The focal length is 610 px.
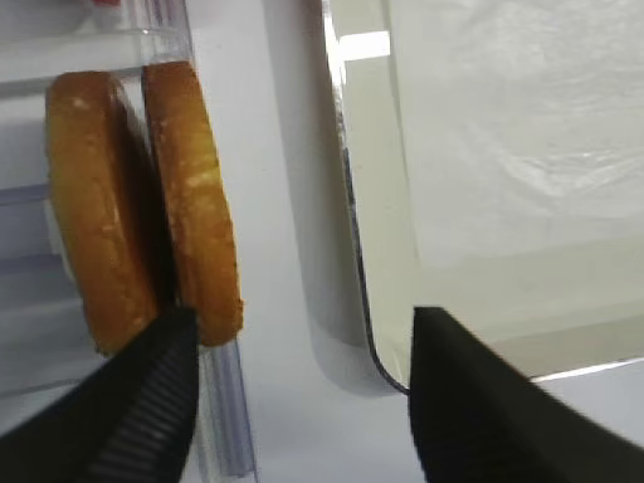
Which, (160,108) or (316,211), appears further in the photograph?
(316,211)

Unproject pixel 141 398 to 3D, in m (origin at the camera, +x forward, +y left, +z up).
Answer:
(0.085, 0.025, -0.021)

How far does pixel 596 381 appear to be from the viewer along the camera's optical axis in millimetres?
309

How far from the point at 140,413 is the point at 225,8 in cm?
21.3

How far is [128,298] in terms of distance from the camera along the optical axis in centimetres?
16.9

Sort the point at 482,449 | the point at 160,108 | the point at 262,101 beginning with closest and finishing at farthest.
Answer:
the point at 482,449
the point at 160,108
the point at 262,101

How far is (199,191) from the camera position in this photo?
0.537 feet

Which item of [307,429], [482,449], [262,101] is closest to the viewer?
[482,449]

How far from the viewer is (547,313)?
29.9 cm

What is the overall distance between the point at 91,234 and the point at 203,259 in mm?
30

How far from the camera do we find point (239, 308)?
18.1cm

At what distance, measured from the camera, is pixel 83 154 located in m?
0.163

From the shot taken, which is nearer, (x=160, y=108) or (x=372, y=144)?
(x=160, y=108)

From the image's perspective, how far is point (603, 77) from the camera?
0.288 m

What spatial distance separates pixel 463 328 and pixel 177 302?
0.096m

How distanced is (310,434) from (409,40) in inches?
7.23

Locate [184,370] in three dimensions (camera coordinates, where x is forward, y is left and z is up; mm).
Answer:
(107, 24, -22)

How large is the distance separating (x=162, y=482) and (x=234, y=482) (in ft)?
0.662

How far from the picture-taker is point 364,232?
27.7cm

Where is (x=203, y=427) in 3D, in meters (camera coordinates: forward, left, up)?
(0.280, 0.053, -0.083)

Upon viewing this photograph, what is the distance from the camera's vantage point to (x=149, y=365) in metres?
0.092

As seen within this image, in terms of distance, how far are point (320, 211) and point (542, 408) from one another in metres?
0.198

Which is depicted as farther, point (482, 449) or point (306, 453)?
point (306, 453)
